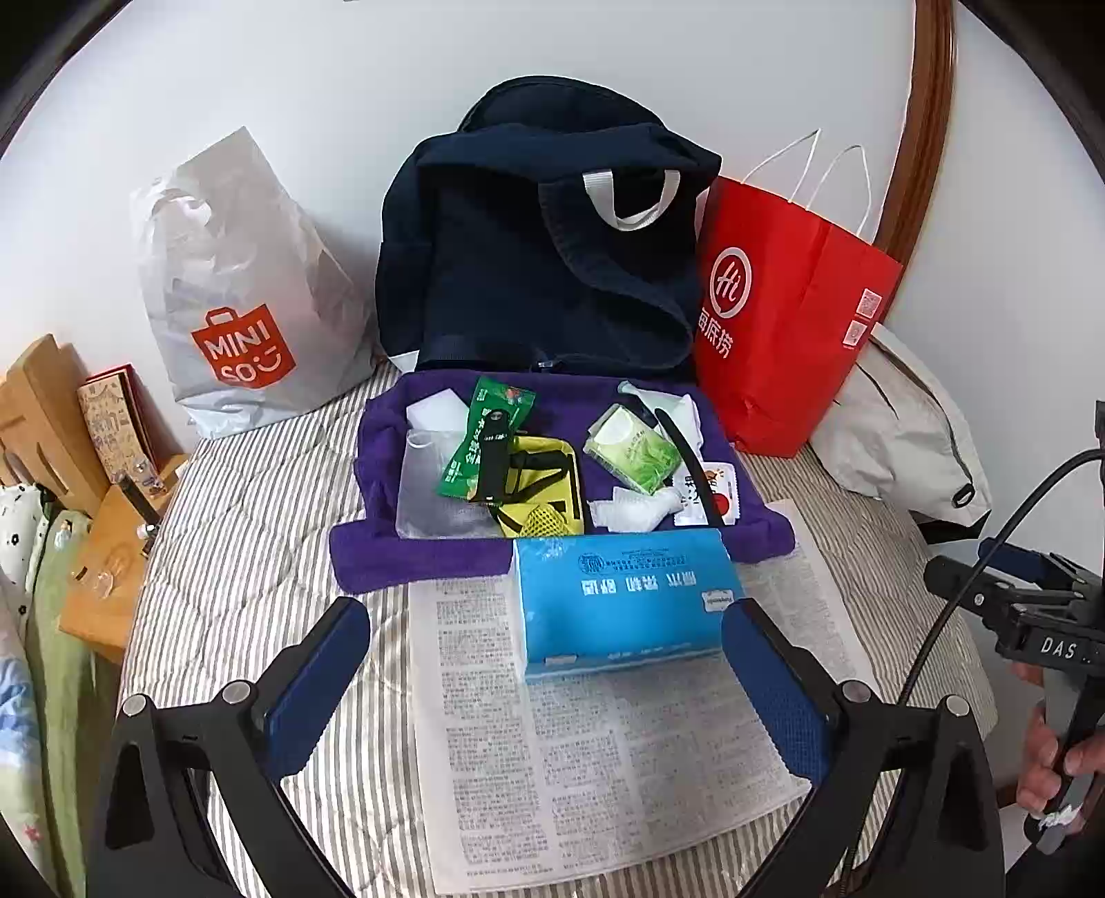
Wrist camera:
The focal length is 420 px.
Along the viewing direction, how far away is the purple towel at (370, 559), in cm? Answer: Approximately 28.5 cm.
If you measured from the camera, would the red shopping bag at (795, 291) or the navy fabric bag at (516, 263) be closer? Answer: The closer one is the red shopping bag.
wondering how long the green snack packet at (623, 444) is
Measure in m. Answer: I make the green snack packet at (623, 444) about 0.080 m.
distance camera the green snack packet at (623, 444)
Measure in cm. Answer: It's roughly 37.0 cm from the lens.
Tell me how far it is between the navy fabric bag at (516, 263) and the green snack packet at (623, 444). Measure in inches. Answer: They're about 9.7 in apart.
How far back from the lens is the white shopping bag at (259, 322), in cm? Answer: Estimated at 29.2 cm.
